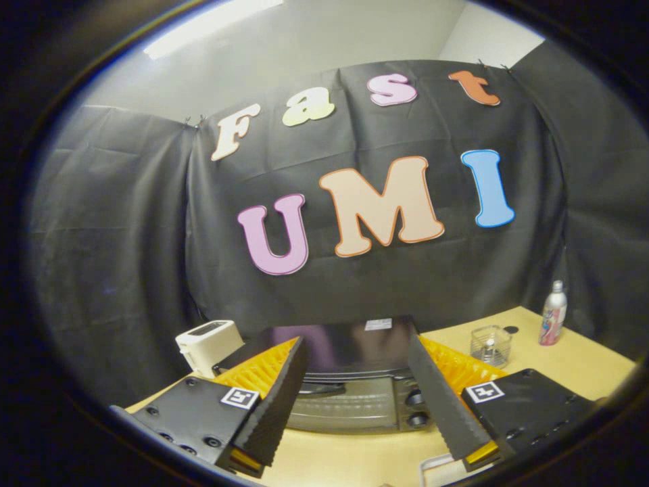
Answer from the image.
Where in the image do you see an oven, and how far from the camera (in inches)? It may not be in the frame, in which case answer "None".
column 354, row 379, 8.6 in
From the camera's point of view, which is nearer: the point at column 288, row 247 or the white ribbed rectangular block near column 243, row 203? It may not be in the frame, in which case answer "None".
None
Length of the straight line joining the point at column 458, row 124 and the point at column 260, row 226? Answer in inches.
33.4 in
